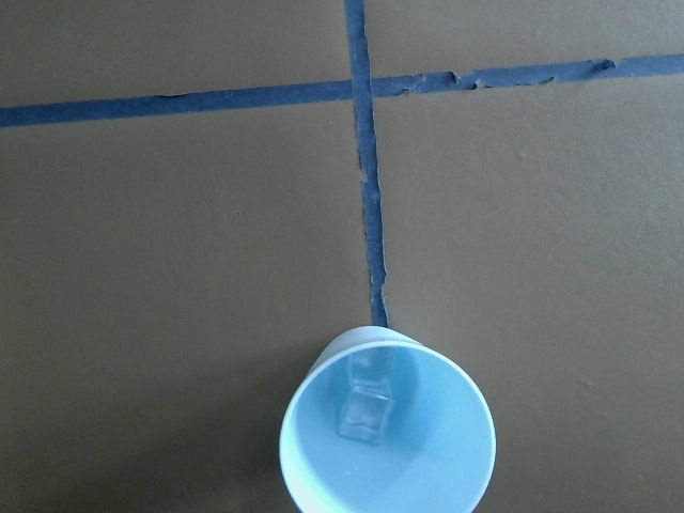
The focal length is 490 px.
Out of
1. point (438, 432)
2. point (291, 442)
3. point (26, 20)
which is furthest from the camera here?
point (26, 20)

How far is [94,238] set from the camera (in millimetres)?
251

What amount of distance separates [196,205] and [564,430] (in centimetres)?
22.7

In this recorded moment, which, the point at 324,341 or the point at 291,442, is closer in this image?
the point at 291,442

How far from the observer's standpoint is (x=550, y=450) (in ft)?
0.868

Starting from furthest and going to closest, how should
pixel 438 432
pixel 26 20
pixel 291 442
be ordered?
pixel 26 20, pixel 438 432, pixel 291 442

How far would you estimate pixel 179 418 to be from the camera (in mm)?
257

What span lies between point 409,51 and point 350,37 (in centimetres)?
3.1

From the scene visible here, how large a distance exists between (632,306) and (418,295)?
0.114m

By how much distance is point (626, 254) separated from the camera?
0.260 meters

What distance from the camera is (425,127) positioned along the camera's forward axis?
25.3cm

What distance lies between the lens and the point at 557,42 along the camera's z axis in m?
0.253

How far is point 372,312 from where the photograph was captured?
10.14 inches

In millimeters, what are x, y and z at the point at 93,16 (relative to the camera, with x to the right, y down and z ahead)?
(-124, -119, 245)

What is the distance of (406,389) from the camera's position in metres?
0.254

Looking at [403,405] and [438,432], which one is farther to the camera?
[403,405]

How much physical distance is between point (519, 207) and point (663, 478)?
0.168m

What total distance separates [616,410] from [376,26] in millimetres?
238

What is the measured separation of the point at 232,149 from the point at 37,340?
0.140 m

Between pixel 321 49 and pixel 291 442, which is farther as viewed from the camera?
pixel 321 49

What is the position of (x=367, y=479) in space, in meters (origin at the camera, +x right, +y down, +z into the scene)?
(0.011, 0.100, 0.219)

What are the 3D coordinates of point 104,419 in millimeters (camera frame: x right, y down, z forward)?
(-124, 85, 256)

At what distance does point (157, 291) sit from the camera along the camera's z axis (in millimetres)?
253
